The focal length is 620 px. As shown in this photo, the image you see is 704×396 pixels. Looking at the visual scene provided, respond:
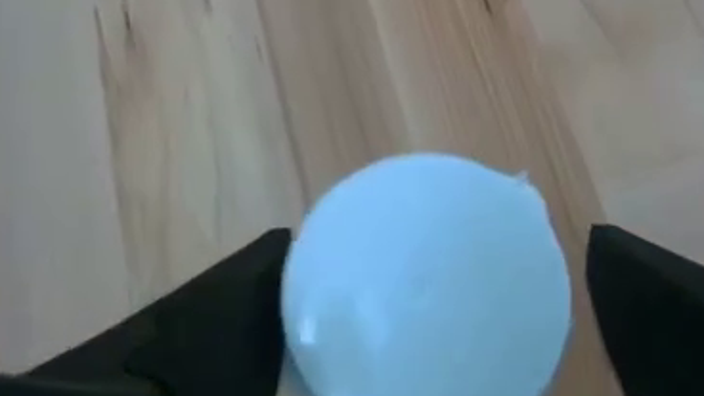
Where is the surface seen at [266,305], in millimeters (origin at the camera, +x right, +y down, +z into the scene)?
(-12, 15, 89)

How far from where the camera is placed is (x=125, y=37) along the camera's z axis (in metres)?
0.200

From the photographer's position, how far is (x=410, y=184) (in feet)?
0.281

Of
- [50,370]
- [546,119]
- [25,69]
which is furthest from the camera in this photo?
[25,69]

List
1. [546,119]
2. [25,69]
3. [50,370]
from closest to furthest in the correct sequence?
[50,370], [546,119], [25,69]

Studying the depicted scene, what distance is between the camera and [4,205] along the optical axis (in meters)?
0.194

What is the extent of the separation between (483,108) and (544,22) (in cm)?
3.2

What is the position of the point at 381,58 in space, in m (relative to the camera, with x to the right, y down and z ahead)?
(0.009, -0.042, 0.182)

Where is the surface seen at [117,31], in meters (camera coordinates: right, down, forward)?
(-0.076, -0.054, 0.200)

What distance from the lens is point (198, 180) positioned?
184 millimetres

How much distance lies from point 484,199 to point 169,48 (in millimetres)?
143

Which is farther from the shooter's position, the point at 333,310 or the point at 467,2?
the point at 467,2

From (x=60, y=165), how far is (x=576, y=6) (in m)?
0.162

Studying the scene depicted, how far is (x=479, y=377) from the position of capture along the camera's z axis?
0.261 ft

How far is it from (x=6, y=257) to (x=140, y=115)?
2.23 inches

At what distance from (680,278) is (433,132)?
99 mm

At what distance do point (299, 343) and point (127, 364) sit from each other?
0.026 meters

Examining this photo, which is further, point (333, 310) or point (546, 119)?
point (546, 119)

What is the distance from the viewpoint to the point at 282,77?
0.186 metres

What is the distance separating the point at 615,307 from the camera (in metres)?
0.095

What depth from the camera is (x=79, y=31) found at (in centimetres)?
20.3

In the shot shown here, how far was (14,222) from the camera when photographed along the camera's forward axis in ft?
0.629

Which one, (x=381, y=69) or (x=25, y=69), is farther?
(x=25, y=69)
